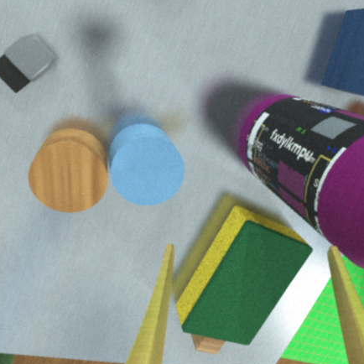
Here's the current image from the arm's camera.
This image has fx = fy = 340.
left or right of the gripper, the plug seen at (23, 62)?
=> The answer is left.
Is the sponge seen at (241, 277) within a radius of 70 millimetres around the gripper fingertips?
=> No
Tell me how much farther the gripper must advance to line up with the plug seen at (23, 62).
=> Around 10.0 centimetres to go.
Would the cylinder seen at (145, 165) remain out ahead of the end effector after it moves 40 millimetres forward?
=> Yes
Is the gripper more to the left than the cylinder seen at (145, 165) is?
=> No
